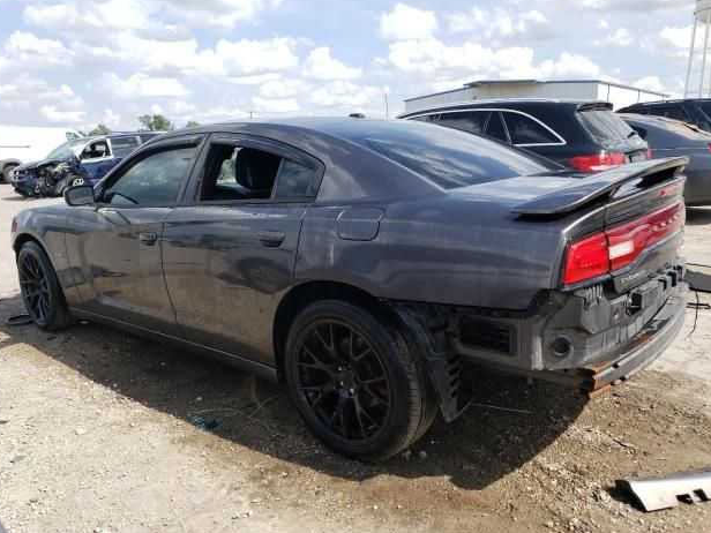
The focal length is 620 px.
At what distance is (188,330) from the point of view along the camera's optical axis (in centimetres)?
367

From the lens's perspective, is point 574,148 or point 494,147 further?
point 574,148

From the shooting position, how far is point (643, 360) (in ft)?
8.60

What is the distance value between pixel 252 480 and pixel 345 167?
1541 millimetres

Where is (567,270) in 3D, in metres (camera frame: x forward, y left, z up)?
(2.26, -0.77, -0.01)

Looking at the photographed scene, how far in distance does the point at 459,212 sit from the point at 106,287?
9.13ft

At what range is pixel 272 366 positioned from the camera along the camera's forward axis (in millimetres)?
3273

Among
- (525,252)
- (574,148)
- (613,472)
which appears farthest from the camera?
(574,148)

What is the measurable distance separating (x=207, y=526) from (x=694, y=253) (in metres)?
6.05

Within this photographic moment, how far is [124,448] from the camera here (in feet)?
10.6

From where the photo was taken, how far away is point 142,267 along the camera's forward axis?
3827 millimetres

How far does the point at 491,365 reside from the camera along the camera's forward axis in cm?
249

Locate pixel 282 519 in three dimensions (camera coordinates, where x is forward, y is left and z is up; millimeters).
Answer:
(2594, 310, -1070)

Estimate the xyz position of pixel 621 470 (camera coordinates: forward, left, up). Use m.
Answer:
(2.79, -1.20, -0.92)

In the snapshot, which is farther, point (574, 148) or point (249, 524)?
point (574, 148)

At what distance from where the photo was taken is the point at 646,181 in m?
2.78

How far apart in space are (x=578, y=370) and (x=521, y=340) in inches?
11.2

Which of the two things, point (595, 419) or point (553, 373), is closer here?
point (553, 373)

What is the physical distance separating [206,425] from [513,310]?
6.39 ft

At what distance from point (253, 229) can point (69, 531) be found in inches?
62.2

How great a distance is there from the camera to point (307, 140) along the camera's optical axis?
315 centimetres

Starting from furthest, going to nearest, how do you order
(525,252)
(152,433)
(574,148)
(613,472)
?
(574,148) > (152,433) > (613,472) > (525,252)

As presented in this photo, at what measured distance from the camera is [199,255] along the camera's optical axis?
3.41 metres
